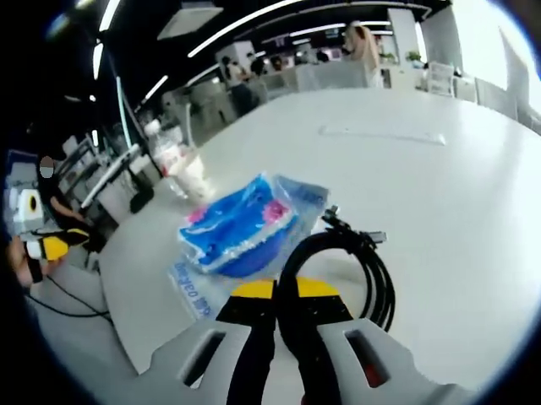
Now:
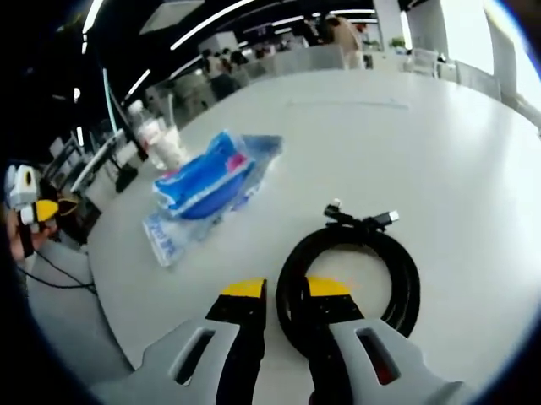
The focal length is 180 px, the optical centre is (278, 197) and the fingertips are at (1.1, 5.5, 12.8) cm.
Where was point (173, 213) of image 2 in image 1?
[205, 268]
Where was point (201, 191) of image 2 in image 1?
[237, 245]
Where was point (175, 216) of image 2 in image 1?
[207, 271]
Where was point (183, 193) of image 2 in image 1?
[214, 244]
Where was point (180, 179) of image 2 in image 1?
[210, 229]
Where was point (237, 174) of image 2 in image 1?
[277, 230]
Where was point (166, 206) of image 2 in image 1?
[195, 260]
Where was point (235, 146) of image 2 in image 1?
[273, 193]
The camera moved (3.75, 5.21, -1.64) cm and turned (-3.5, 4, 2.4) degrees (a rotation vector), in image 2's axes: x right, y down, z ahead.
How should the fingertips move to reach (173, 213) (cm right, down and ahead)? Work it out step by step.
In image 1: (205, 268)
Lens distortion: too large to triangulate
Depth: about 19.1 cm
Right of the camera: about -12.8 cm
Down from the camera: about 1.9 cm
Offset = (right, down, depth) - fingertips = (-12.8, 1.9, 19.1) - (1.1, 5.5, 12.8) = (-13.9, -3.6, 6.3) cm
Between the fingers? no
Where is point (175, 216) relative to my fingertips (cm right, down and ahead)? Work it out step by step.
In image 1: (207, 271)
Lens distortion: too large to triangulate
Depth: about 19.1 cm
Right of the camera: about -12.5 cm
Down from the camera: about 2.3 cm
Offset = (right, down, depth) - fingertips = (-12.5, 2.3, 19.1) - (1.1, 5.5, 12.8) = (-13.6, -3.2, 6.3) cm
Between the fingers? no
